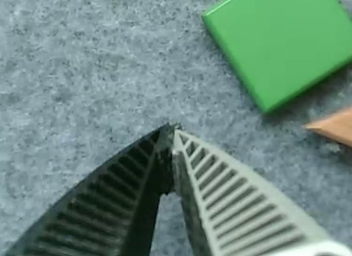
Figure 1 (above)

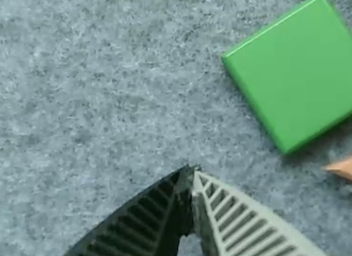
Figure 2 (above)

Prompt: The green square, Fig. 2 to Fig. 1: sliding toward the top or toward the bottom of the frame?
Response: toward the top

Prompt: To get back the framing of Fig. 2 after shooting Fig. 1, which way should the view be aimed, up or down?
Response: up

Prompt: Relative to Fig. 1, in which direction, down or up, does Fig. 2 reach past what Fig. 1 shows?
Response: up

